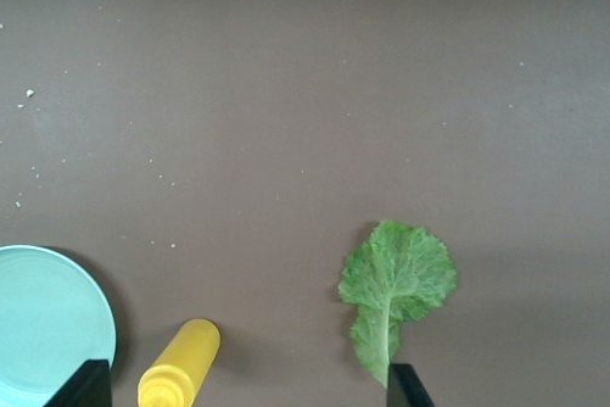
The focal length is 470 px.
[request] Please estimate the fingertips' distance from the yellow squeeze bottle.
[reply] Estimated at 246 millimeters.
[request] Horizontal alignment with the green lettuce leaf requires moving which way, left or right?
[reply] My answer: right.
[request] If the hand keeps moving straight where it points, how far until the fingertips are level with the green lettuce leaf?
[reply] Something like 330 millimeters.
